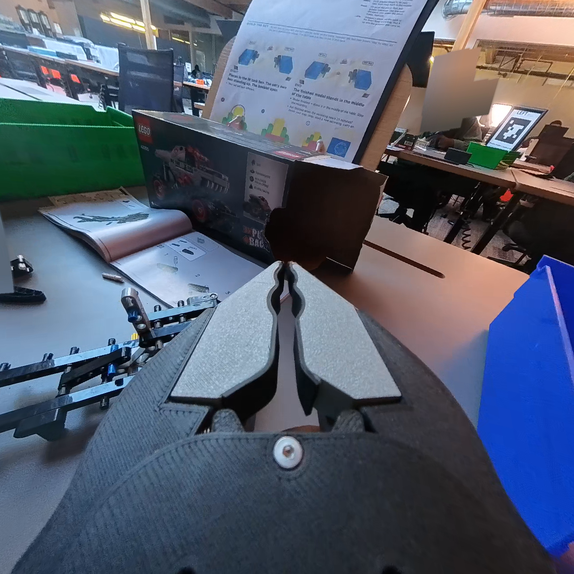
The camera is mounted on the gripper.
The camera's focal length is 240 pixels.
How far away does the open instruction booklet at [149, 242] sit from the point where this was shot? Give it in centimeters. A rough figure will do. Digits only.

33

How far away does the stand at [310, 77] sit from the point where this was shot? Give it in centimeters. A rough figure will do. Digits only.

38

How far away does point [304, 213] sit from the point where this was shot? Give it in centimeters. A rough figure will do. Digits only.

30

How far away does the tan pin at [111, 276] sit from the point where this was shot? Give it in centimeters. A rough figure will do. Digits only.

27

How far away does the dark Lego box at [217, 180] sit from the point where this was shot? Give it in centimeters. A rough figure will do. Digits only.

32

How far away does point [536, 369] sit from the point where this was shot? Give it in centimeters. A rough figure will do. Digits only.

17

